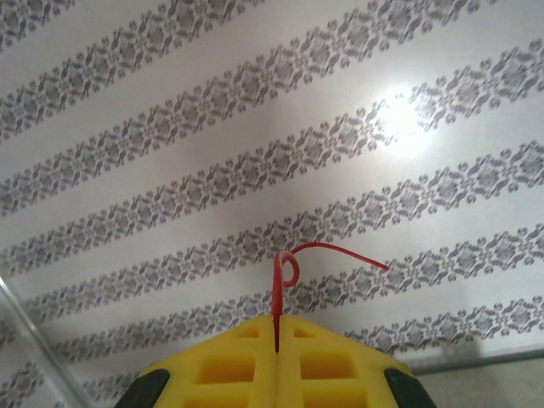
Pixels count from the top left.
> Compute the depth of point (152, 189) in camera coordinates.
64.3 centimetres
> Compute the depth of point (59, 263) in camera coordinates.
75.1 centimetres
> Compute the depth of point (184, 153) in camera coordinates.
60.5 centimetres
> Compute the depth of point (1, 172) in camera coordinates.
69.7 centimetres
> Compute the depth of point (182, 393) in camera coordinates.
5.7 centimetres
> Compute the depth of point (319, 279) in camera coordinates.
63.6 centimetres
